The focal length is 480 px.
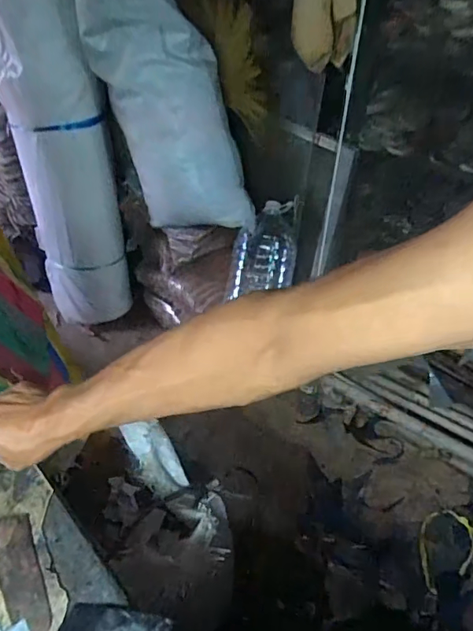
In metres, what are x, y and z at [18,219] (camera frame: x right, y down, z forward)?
(-0.963, -0.423, 2.136)

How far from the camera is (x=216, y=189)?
1460 millimetres

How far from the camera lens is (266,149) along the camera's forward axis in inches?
60.65

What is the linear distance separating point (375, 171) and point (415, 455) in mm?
821

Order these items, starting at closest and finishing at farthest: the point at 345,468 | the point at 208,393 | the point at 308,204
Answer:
the point at 208,393 < the point at 345,468 < the point at 308,204

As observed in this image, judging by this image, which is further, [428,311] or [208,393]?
[208,393]

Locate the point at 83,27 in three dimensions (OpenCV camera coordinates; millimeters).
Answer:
(-396, -738, 1271)

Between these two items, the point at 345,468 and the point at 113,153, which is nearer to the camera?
the point at 345,468

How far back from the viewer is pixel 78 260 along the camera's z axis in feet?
5.571

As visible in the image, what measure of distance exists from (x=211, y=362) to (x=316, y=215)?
1.289 metres

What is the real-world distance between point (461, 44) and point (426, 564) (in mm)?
1216

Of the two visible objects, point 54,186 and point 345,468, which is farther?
point 54,186

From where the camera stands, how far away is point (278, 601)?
1137 mm

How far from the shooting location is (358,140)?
1.250 metres

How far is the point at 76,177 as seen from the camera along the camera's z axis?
156.7cm

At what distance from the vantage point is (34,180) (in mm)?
1596

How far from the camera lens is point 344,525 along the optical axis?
1.304 meters

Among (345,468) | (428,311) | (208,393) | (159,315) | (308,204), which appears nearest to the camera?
(428,311)

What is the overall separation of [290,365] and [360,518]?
116.1cm

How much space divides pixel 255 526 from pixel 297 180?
3.445ft

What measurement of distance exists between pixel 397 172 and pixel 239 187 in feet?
1.504

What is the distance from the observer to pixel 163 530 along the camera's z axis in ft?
2.568

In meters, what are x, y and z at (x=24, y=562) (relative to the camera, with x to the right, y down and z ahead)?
(-0.219, 0.256, 0.484)
